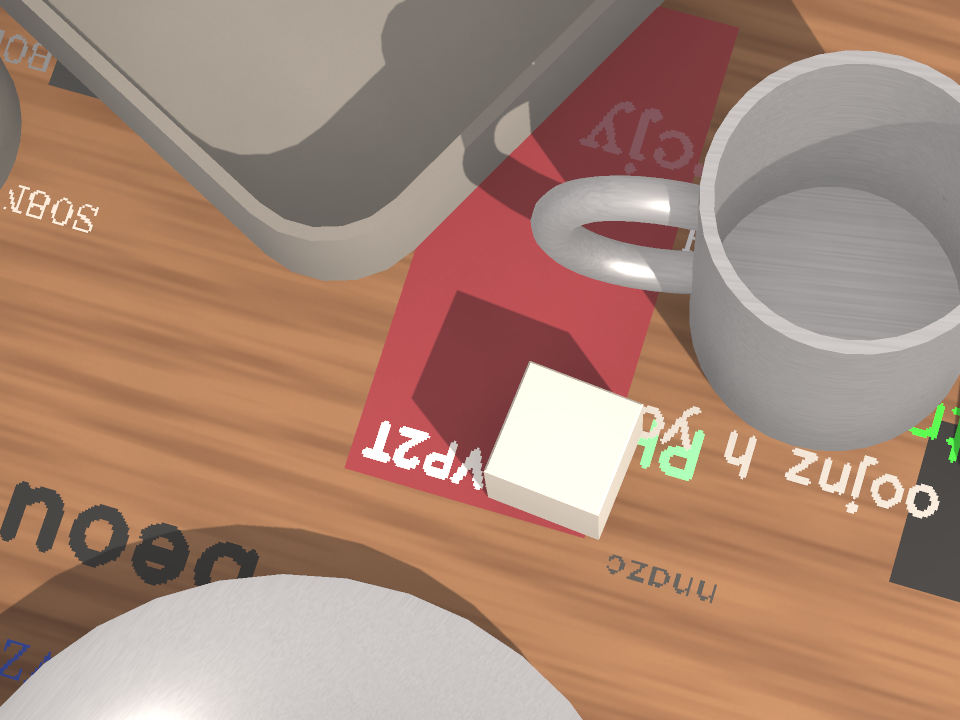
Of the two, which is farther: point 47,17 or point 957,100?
point 47,17

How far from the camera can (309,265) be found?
710mm

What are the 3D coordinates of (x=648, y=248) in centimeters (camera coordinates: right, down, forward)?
(3.9, -2.6, 69.4)

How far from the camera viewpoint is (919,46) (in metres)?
0.728

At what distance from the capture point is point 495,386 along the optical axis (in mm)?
711

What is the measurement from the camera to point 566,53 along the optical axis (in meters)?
0.701

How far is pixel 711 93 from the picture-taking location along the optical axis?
72.8 centimetres

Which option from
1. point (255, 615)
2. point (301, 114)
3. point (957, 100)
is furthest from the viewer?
point (301, 114)

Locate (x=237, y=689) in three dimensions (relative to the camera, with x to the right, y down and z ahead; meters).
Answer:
(-0.055, 0.075, 0.685)

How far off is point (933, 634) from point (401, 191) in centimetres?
16.3

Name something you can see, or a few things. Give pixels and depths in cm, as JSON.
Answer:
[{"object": "mug", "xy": [810, 243], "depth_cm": 71.3}]

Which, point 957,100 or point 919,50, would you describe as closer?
point 957,100

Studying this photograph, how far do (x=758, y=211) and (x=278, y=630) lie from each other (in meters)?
0.151

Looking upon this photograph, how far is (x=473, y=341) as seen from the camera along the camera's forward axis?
2.342ft

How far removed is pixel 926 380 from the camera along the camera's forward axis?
0.658 metres

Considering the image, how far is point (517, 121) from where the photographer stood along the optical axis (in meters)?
0.710

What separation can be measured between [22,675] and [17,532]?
34mm

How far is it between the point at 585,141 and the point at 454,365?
0.064 metres
